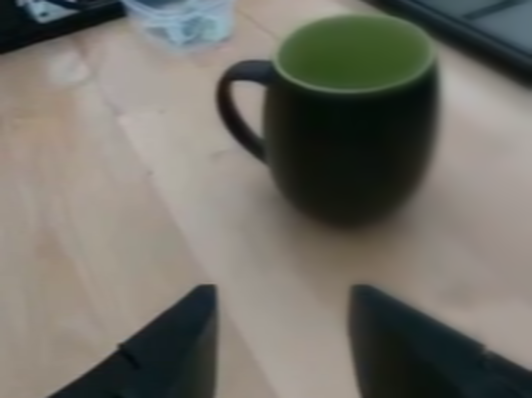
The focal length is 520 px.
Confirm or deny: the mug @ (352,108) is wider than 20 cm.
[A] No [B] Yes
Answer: [A]
